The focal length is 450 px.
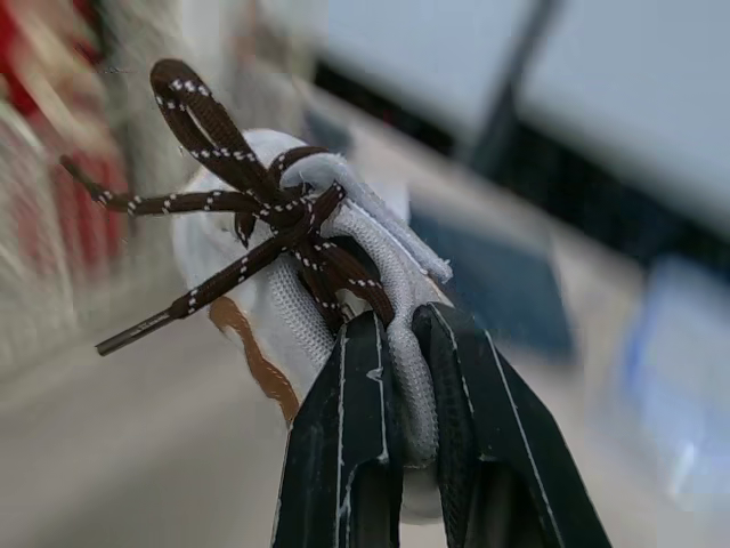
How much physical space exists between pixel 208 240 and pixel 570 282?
0.44 metres

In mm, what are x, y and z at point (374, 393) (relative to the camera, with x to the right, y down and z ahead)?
(2, 17, 66)

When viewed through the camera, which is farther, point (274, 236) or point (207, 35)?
point (207, 35)

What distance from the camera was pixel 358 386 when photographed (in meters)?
0.07

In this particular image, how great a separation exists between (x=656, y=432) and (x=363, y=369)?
28.9 centimetres

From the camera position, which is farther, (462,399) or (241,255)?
(241,255)

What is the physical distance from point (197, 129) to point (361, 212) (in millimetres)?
39

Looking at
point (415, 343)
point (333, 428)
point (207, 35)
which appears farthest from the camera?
point (207, 35)

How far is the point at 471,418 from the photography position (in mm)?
63

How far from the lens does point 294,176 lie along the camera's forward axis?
0.10 metres

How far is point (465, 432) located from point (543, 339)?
33.2cm

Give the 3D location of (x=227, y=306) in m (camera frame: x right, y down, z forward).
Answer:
(-0.033, 0.007, 0.109)

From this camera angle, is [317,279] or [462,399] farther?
[317,279]

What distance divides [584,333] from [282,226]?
386 mm

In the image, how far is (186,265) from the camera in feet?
0.39

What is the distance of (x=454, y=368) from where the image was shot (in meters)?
0.07

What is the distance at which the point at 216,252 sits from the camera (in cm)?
11.1

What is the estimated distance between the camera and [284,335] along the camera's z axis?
9.6 centimetres

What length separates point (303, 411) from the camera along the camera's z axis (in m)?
0.07

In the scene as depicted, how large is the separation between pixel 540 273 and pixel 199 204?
405 millimetres

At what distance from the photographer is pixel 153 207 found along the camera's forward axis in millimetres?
104

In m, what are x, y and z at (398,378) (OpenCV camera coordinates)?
(0.007, 0.019, 0.083)

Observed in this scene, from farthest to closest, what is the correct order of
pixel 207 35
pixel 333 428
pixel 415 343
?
pixel 207 35 → pixel 415 343 → pixel 333 428
